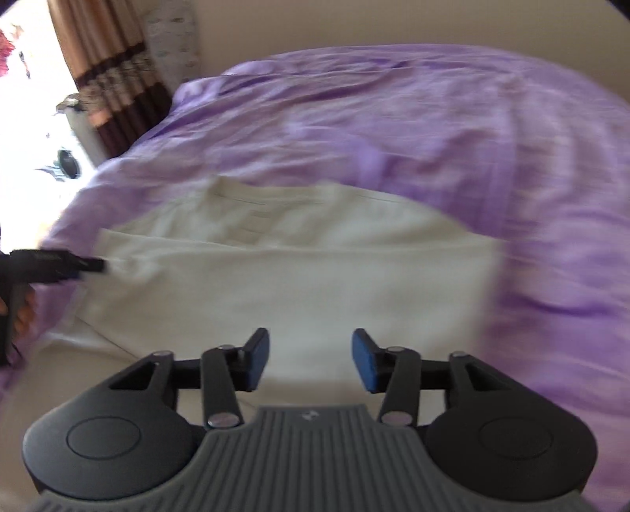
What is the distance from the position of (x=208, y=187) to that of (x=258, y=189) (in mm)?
75

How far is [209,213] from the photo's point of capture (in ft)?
1.197

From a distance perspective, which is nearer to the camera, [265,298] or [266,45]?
[265,298]

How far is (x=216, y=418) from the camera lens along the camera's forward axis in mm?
56

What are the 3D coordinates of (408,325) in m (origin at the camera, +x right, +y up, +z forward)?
(0.078, -0.050, 0.229)

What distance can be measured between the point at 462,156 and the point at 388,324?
25.1 cm

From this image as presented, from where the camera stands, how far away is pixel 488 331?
21.3 centimetres

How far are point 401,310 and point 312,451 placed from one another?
20.7 cm

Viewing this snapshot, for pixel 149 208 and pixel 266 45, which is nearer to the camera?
pixel 149 208

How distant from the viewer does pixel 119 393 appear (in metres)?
0.058

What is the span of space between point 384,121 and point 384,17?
136.8cm

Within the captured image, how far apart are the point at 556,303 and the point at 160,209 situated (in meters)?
0.515

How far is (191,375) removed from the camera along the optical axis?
0.082 m

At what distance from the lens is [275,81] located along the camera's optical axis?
0.612 meters

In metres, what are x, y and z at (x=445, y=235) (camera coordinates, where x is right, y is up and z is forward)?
(0.132, 0.029, 0.271)

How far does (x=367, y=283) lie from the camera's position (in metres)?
0.268

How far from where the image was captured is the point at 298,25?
130.4 cm

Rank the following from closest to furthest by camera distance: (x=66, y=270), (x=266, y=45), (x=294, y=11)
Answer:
(x=66, y=270)
(x=294, y=11)
(x=266, y=45)

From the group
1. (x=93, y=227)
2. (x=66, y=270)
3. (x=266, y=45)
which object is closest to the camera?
(x=66, y=270)

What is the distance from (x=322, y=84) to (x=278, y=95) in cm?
10.7

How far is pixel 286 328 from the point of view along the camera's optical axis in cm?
26.0

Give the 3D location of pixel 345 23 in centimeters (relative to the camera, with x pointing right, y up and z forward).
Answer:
(19.0, 135.4, 124.3)

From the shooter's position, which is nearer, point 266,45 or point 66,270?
point 66,270
